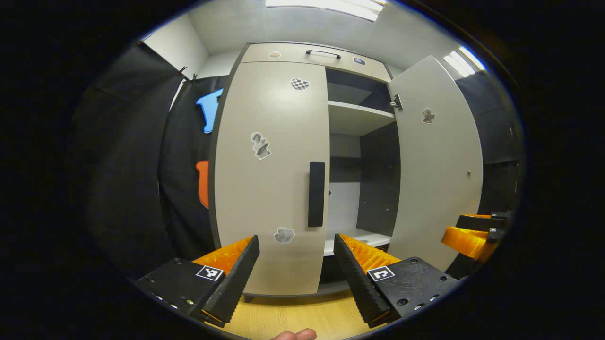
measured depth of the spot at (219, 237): 258 mm
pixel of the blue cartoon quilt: No blue cartoon quilt in view
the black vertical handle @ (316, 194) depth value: 257 mm
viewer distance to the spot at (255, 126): 272 mm
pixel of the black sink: Not in this picture
